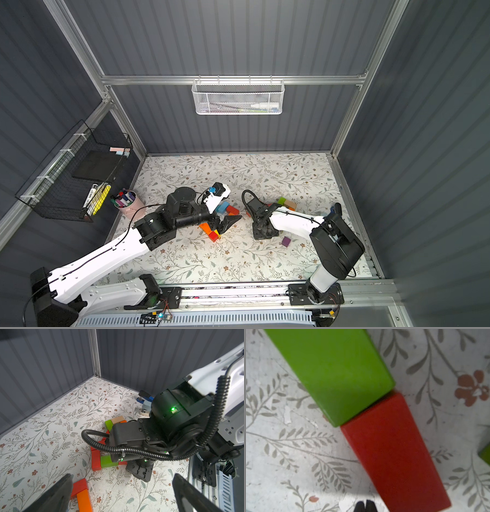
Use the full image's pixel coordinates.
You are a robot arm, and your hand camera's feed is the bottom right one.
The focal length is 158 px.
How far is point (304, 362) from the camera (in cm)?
5.7
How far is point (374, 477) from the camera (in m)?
0.072
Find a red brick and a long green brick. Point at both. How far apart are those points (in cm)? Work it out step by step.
Red brick: pixel (394, 458), depth ≈ 6.9 cm
Long green brick: pixel (323, 350), depth ≈ 5.5 cm
Offset in the image plane ≈ 4.7 cm
Depth offset = 6.9 − 5.5 = 1.4 cm
Straight-line distance = √(offset in the image plane² + depth offset²) = √(4.7² + 1.4²) = 4.9 cm
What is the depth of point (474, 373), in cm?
8.5
